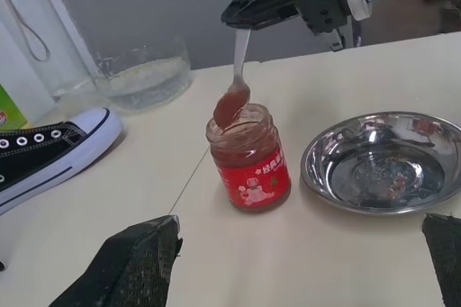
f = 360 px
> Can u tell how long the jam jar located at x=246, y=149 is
A ruler laid along the jam jar located at x=246, y=149 would read about 3.2 inches.
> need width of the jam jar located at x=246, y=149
To grasp the jam jar located at x=246, y=149, the gripper must open about 2.2 inches.
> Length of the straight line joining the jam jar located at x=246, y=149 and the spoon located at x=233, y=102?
As the crow flies, the jam jar located at x=246, y=149 to the spoon located at x=233, y=102 is 1.5 inches.
